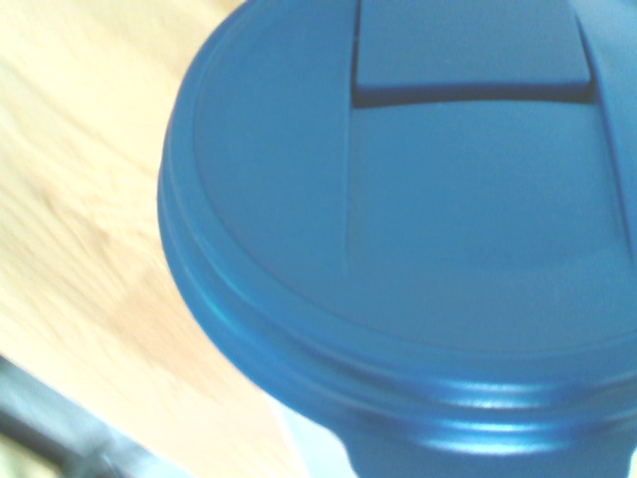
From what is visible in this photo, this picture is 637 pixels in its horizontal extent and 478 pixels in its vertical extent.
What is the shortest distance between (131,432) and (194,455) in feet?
0.148

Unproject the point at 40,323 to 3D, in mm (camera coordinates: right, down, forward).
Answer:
(-181, 58, 394)

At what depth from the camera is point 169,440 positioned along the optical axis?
413mm

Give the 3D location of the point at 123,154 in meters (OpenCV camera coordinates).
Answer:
(-0.125, -0.050, 0.388)

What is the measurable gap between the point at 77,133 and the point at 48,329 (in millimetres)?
128

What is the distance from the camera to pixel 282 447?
1.383 ft

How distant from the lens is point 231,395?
414 mm

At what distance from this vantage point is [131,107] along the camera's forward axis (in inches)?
15.15

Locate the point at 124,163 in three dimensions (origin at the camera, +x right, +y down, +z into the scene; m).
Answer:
(-0.125, -0.045, 0.389)

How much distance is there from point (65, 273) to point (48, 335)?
42 millimetres

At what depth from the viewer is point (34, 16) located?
37.3 cm

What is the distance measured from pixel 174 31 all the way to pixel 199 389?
0.235 metres

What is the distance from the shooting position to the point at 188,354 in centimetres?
40.8

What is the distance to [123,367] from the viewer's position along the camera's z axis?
1.327ft

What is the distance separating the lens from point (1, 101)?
37.6 cm

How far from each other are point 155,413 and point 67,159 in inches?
6.97

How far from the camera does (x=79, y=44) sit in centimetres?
37.7

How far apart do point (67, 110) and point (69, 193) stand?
0.052 metres
